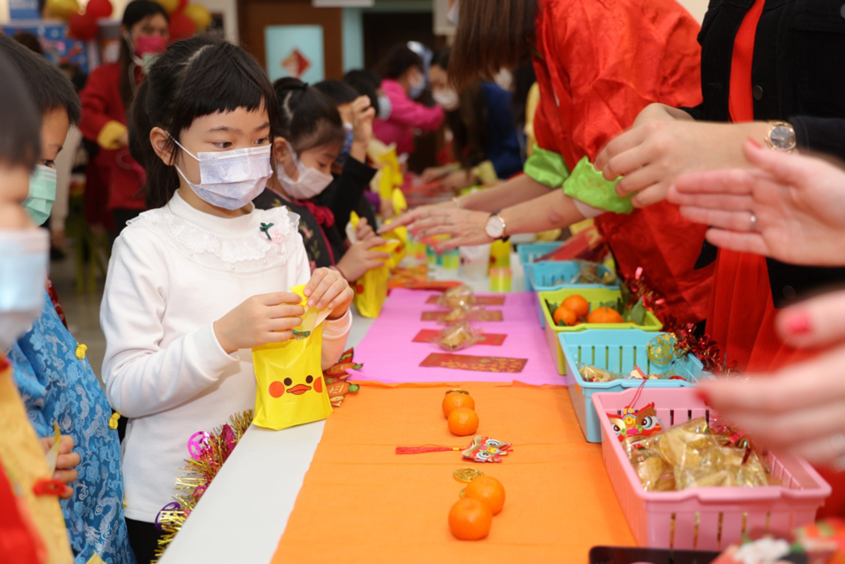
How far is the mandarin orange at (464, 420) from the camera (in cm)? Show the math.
Endpoints: (447, 421), (478, 421)
Physical span ≈ 5.9 cm
Apparent span = 478 - 447 = 31 px
Focal length ≈ 690 px
Distance from the camera = focal length * physical span / apparent span = 690 * 5.9 / 31 = 131.3 cm
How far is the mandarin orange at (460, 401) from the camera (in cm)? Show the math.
Endpoints: (442, 404), (474, 404)
Physical span ≈ 6.6 cm
Apparent span = 474 - 442 = 32 px
Distance from the camera = focal length * physical span / apparent span = 690 * 6.6 / 32 = 142.3 cm
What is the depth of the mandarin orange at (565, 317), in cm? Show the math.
Endpoints: (552, 317), (578, 318)
Physical span ≈ 6.8 cm
Apparent span = sqrt((578 - 552)^2 + (318 - 317)^2) = 26 px
Distance from the camera = focal length * physical span / apparent span = 690 * 6.8 / 26 = 180.5 cm
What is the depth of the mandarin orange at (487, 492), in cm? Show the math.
Endpoints: (468, 484), (503, 506)
Physical span ≈ 6.2 cm
Apparent span = sqrt((503 - 468)^2 + (506 - 484)^2) = 41 px
Distance from the camera = focal length * physical span / apparent span = 690 * 6.2 / 41 = 104.3 cm
